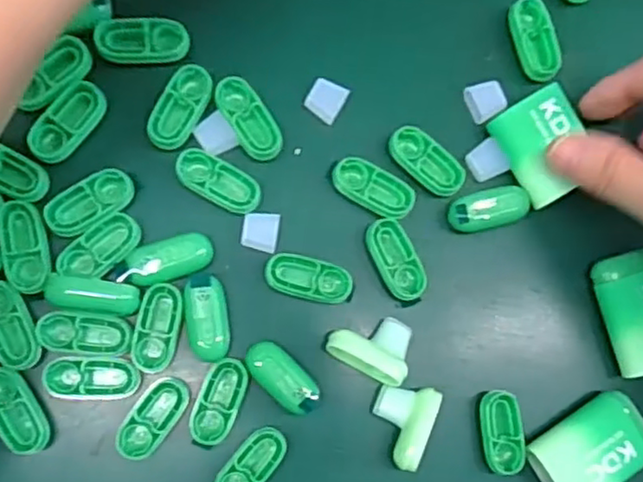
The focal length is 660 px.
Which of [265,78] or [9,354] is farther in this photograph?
[265,78]

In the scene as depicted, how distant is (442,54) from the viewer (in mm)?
297

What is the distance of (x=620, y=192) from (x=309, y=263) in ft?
0.391

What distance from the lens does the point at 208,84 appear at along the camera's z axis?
27.1 cm

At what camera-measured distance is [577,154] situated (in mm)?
252

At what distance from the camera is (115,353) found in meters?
0.247

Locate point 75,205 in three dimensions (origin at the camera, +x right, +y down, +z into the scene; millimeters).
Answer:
(-92, -12, 256)

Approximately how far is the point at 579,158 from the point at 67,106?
0.637ft

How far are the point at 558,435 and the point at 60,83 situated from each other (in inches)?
9.35

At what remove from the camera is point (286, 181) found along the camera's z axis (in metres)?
0.279

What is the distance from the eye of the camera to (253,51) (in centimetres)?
28.6

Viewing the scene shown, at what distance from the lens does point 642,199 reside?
24.0 cm

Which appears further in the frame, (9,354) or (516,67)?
(516,67)

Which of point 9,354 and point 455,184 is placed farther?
point 455,184

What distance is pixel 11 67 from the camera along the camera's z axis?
0.613 ft

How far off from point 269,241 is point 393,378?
7.3cm

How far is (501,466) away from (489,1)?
0.649ft

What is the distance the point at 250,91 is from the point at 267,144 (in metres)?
0.022

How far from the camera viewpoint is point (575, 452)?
0.829 feet

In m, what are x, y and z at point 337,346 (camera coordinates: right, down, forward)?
(0.007, 0.042, 0.255)

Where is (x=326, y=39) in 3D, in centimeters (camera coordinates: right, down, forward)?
(0.3, -8.3, 29.5)
